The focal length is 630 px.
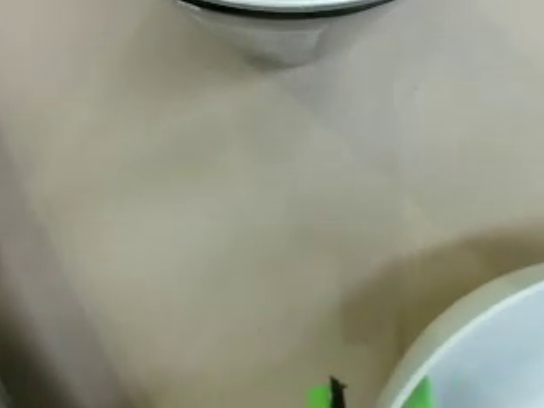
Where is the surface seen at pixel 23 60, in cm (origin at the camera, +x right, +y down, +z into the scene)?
(-6.0, -3.3, 14.1)

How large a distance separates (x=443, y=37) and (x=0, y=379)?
14.8 cm

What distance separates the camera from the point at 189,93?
149 millimetres

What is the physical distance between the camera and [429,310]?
171mm

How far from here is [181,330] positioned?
16.2 centimetres

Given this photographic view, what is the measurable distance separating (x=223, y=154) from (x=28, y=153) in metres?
0.05

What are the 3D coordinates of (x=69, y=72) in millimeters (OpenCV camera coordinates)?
(-48, -31, 143)

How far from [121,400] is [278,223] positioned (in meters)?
0.06

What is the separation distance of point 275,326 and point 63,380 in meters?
0.06

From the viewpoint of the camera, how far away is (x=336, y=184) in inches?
6.32

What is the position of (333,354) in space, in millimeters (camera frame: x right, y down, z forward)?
(16, 41, 170)

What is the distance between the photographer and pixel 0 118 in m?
0.14

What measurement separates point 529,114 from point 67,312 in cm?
13.5

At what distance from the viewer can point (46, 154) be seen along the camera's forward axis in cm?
14.7

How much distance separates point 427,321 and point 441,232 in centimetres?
2.6

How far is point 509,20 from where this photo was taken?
0.16 meters

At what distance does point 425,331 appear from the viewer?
0.16m

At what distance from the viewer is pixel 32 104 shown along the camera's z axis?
0.14 m
